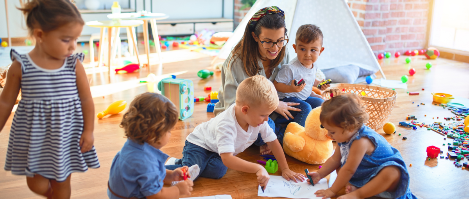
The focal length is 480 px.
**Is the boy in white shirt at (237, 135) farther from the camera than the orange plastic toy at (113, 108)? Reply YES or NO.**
NO

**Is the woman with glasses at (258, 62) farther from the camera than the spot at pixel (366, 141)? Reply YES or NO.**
YES

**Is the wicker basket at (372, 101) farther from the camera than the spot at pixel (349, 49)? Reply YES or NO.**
NO

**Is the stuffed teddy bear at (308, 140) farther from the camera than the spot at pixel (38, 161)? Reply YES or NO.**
YES

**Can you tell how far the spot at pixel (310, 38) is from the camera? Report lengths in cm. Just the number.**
254.8

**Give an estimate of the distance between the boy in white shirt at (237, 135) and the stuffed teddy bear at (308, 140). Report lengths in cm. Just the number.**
40.3

